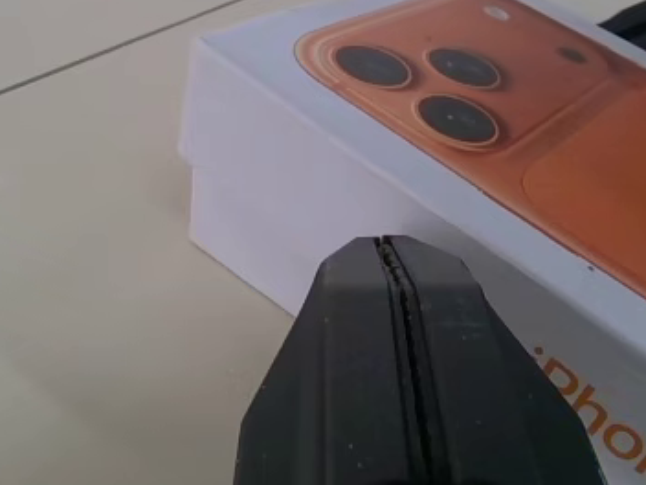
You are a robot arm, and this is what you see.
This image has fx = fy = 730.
Guess how far point <496, 65> is from the lens. In millimeters, please. A rough figure will do. Answer: 150 millimetres
For my depth test, please say which of point <270, 133> and point <388, 311> is the farther object. Answer: point <270, 133>
If I'm looking through this camera, how far away is point <404, 344>? In millimeters, please. A rough figure will do. Answer: 70 millimetres
